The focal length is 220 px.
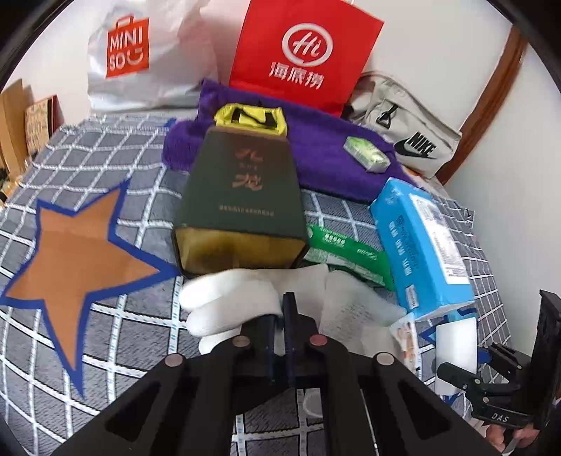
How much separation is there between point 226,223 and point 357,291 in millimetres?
111

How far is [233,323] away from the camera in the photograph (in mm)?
97

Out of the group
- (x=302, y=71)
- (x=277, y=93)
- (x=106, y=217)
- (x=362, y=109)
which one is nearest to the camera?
(x=106, y=217)

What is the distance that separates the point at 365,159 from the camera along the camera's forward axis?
0.311m

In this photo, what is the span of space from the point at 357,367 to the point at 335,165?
0.280 metres

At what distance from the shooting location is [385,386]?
0.052m

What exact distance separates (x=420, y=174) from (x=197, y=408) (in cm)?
60.5

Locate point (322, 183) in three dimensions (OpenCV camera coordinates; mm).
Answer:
(51, -68, 232)

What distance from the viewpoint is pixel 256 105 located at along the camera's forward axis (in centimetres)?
31.5

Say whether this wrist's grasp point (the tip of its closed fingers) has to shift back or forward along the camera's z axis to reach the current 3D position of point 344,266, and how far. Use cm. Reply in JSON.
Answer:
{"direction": "forward", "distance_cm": 5.4}

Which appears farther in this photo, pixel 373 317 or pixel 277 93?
pixel 277 93

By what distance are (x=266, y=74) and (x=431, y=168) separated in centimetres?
44.9

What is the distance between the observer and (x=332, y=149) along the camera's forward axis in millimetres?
324

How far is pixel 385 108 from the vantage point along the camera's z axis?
343 millimetres

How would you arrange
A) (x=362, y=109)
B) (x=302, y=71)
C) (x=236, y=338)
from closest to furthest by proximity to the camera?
(x=236, y=338), (x=302, y=71), (x=362, y=109)

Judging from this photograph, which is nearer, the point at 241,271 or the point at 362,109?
the point at 241,271

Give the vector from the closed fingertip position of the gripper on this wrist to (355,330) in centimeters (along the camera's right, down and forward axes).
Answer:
(5.7, 2.9, 1.1)

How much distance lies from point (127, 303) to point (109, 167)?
0.547 ft

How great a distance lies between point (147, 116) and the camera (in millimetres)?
247

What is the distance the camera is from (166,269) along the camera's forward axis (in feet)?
0.473

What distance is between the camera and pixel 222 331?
0.322 ft

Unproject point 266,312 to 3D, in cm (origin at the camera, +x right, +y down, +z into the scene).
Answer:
(-0.5, 3.3, 10.1)

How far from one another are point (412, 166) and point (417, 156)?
0.032 m

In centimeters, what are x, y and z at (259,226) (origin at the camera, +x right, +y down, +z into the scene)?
(-0.9, -1.0, 11.5)

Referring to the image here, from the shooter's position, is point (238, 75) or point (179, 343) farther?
point (238, 75)

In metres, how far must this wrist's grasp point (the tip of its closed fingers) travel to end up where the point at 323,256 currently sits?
0.071

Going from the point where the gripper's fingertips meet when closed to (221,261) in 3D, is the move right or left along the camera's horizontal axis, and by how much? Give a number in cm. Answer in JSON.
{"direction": "left", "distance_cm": 3.5}
